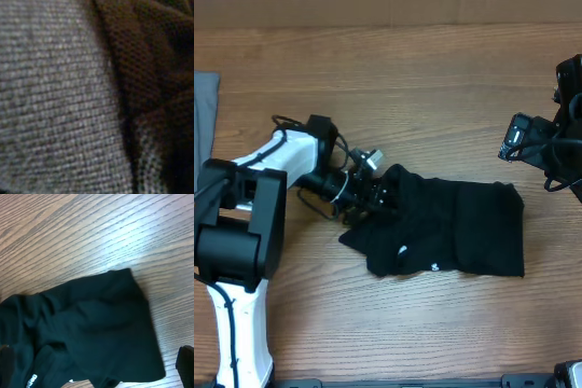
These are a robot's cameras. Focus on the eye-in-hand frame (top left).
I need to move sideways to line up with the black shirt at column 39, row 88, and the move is 17 millimetres left.
